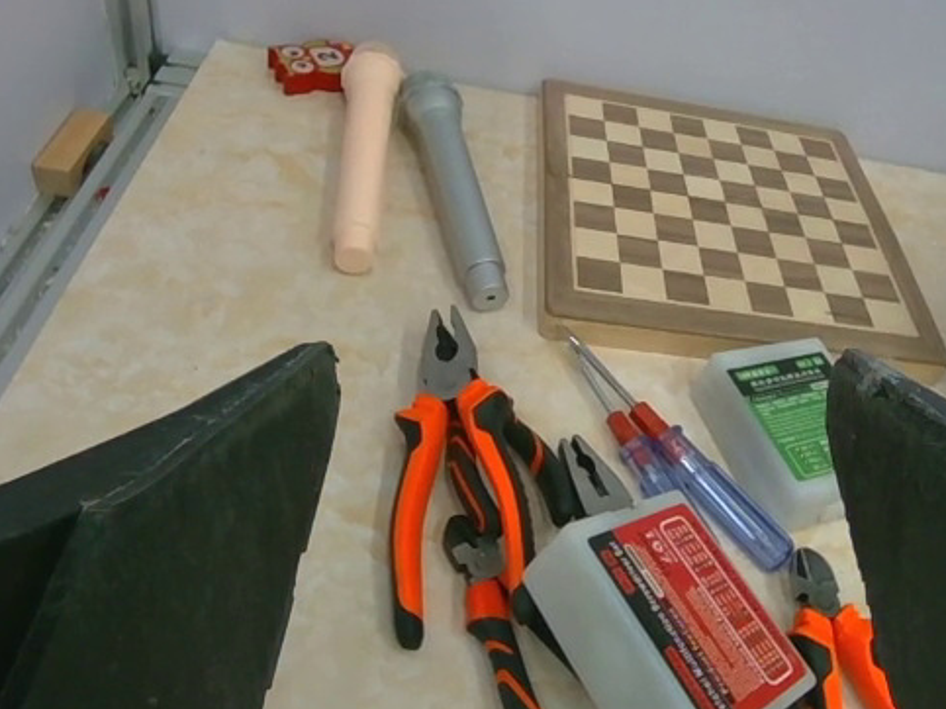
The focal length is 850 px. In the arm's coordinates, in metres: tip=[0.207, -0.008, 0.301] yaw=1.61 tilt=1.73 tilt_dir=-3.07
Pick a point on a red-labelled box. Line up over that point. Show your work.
Red-labelled box: at (692, 614)
Where the gripper would land: below the picture
Offset right in the picture ≈ 0.098 m
Offset up in the picture ≈ 0.074 m
Picture right, in the arm's axes = (cos(yaw), sin(yaw)) = (cos(1.61), sin(1.61)) = (-0.039, 0.999)
Picture up, in the arm's axes = (-sin(yaw), cos(yaw)) = (-0.999, -0.039)
Move = offset right × picture right + offset up × picture up = 0.098 × (-0.039, 0.999) + 0.074 × (-0.999, -0.039) = (-0.078, 0.095) m
Target = tip + move = (0.207, -0.008) + (-0.078, 0.095) = (0.129, 0.087) m
Length of the move = √((-0.078)² + 0.095²) = 0.123 m
Lined up already (within 0.02 m)? 0.123 ≥ 0.02, so no
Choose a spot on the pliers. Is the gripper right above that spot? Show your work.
Pliers: at (414, 506)
Where the gripper would land: below the picture
Offset right in the picture ≈ -0.024 m
Offset up in the picture ≈ 0.141 m
Picture right, in the arm's axes = (cos(yaw), sin(yaw)) = (cos(1.61), sin(1.61)) = (-0.039, 0.999)
Picture up, in the arm's axes = (-sin(yaw), cos(yaw)) = (-0.999, -0.039)
Move = offset right × picture right + offset up × picture up = -0.024 × (-0.039, 0.999) + 0.141 × (-0.999, -0.039) = (-0.140, -0.029) m
Target = tip + move = (0.207, -0.008) + (-0.140, -0.029) = (0.067, -0.037) m
Length of the move = √((-0.140)² + (-0.029)²) = 0.143 m
Lined up (within 0.02 m)? 0.143 ≥ 0.02, so no
